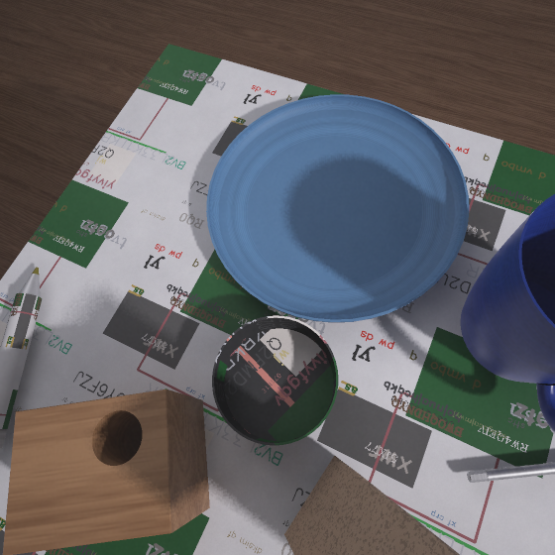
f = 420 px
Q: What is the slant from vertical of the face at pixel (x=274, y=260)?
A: 89 deg.
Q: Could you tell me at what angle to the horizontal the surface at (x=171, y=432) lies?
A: 89 deg.
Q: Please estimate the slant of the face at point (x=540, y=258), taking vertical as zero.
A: 6 deg.
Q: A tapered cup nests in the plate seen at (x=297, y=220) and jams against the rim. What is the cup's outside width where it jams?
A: 19 centimetres.
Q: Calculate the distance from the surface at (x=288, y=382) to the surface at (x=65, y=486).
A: 14 centimetres.
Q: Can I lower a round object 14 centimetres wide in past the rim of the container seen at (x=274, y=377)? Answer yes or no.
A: No.
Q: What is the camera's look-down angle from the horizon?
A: 69 deg.
